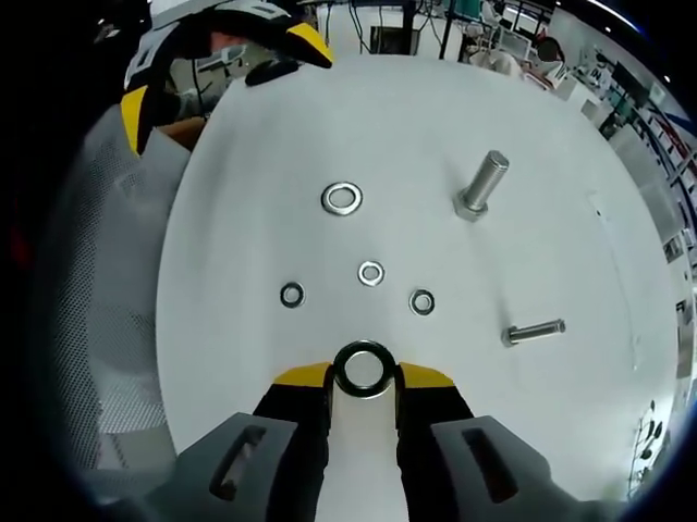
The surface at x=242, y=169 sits 8 in from the camera.
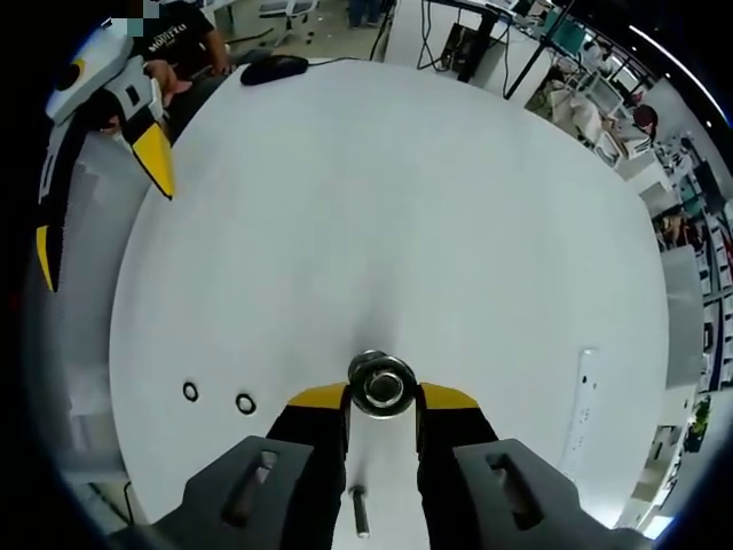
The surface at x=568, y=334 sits 8 in from the camera.
